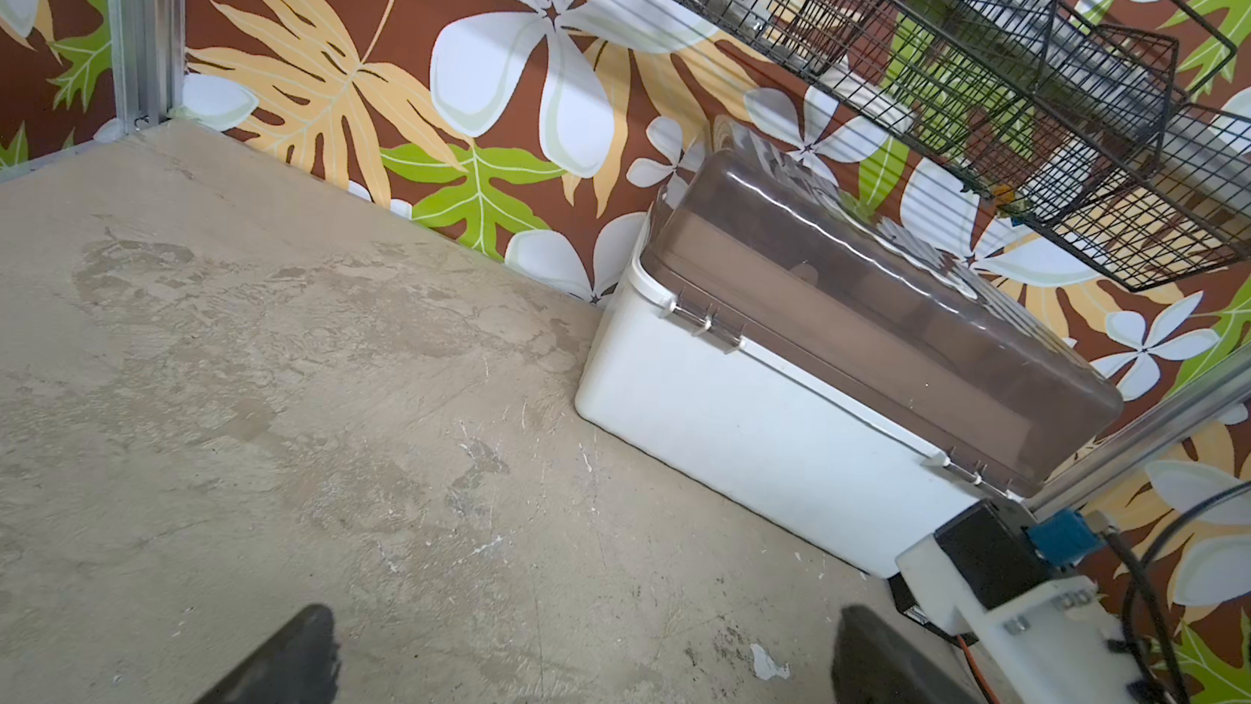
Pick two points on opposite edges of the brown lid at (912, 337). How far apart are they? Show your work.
True size: about 30.7 cm
Opposite edges: (685, 195), (1082, 443)
Size in the image = sqrt((1082 - 685)^2 + (443 - 195)^2) = 468 px
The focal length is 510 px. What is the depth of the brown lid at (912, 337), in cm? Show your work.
Distance from the camera = focal length * true size / size in the image = 510 * 30.7 / 468 = 33.5 cm
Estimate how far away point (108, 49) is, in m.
0.446
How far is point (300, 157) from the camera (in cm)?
53.3
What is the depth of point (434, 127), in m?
0.511
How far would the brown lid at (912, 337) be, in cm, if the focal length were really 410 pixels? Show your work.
Distance from the camera = focal length * true size / size in the image = 410 * 30.7 / 468 = 26.9 cm
